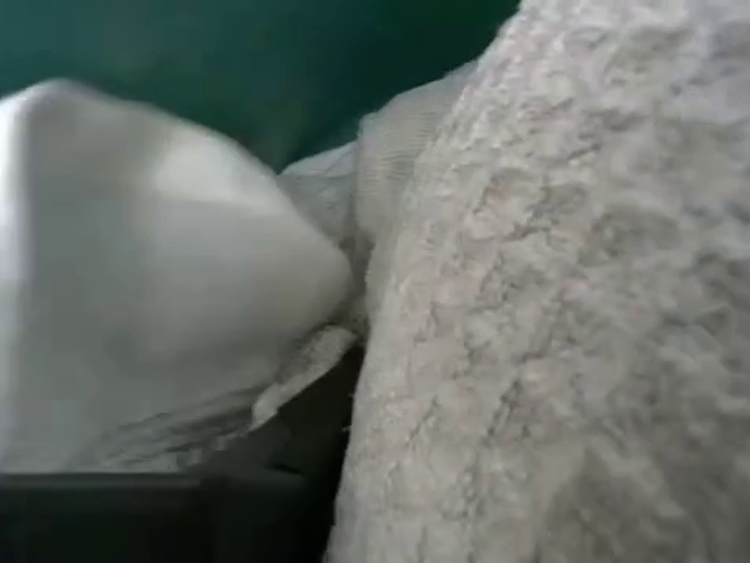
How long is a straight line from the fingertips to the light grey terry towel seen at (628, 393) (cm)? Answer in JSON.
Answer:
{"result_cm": 6.9}
